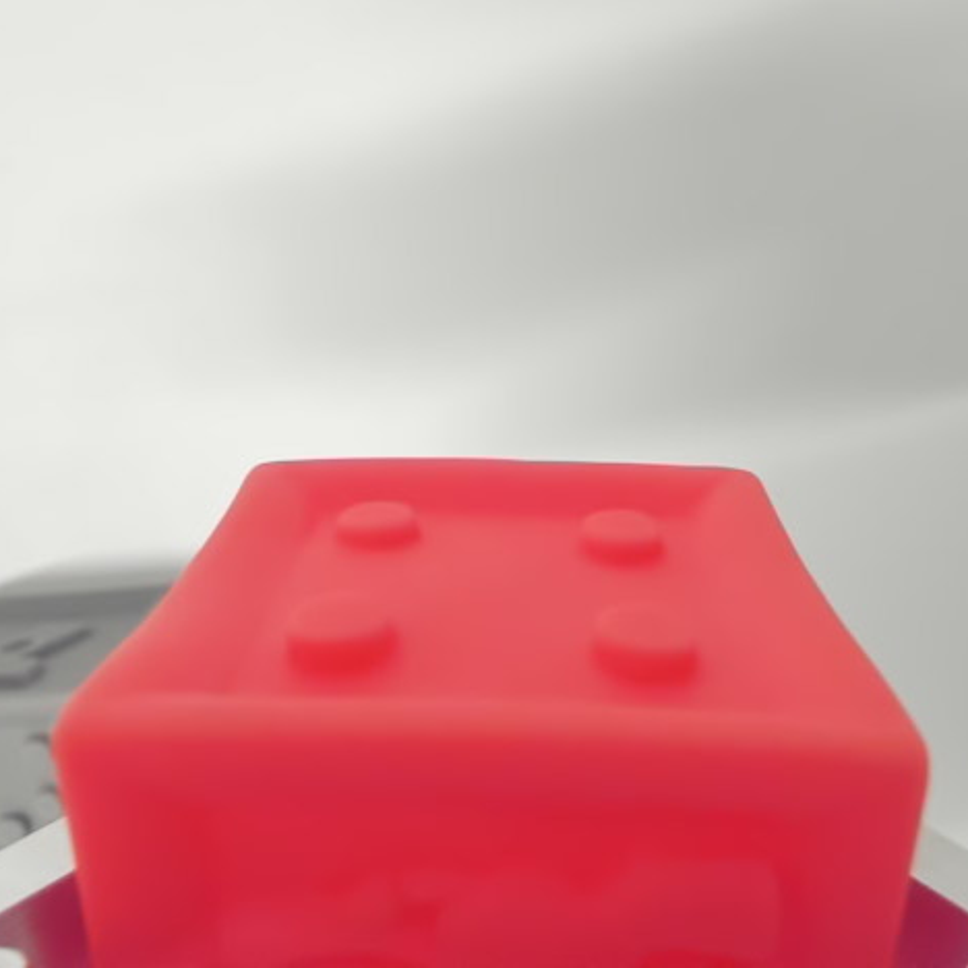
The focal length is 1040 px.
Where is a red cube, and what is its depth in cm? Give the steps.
Pixel: (449, 714)
Edges: (65, 713), (902, 713)
Apparent size = 902 − 65 = 837 px
Physical size ≈ 5.4 cm
Distance = focal length × physical size / apparent size = 1040 × 5.4 / 837 = 6.7 cm
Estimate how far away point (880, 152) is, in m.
0.227
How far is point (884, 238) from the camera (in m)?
0.232
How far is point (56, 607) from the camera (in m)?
0.251
